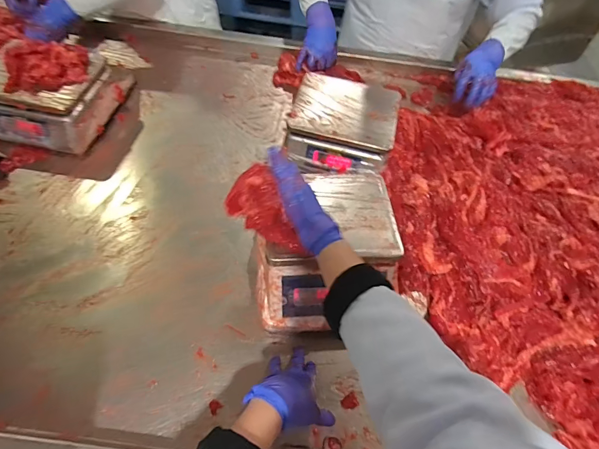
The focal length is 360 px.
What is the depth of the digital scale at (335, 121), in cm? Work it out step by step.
Edge pixels: (286, 115), (395, 137)
Physical size ≈ 24.8 cm
Size in pixels = sqrt((395 - 286)^2 + (137 - 115)^2) = 111 px
Depth = focal length * physical size / size in pixels = 360 * 24.8 / 111 = 80.4 cm
